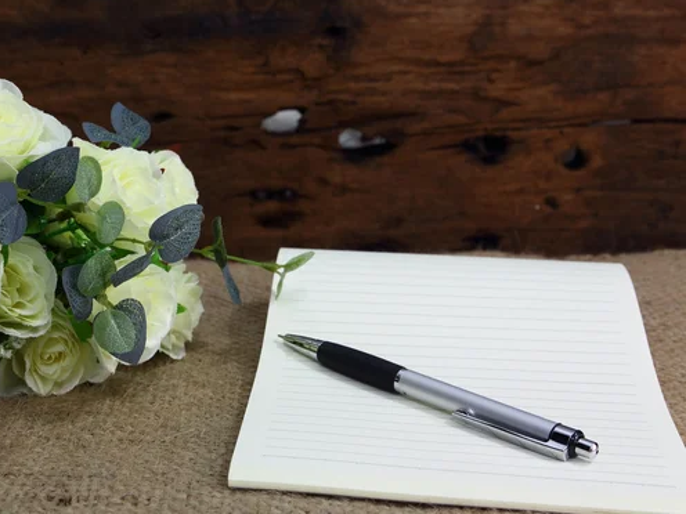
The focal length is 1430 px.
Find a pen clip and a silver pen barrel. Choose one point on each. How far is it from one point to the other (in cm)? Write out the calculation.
Pen clip: pixel (513, 435), depth ≈ 57.8 cm
Silver pen barrel: pixel (470, 404), depth ≈ 59.2 cm
Gap in the image plane ≈ 1.9 cm
Depth gap = 59.2 - 57.8 = 1.4 cm
Total distance = sqrt(gap in the image plane^2 + depth gap^2) = sqrt(1.9^2 + 1.4^2) = 2.4 cm
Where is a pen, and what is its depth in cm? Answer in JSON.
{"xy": [451, 401], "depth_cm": 59.7}
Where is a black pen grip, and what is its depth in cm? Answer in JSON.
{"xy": [358, 365], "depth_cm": 62.1}
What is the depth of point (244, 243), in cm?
81.0
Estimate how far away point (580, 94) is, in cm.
76.6
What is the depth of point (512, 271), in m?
0.70
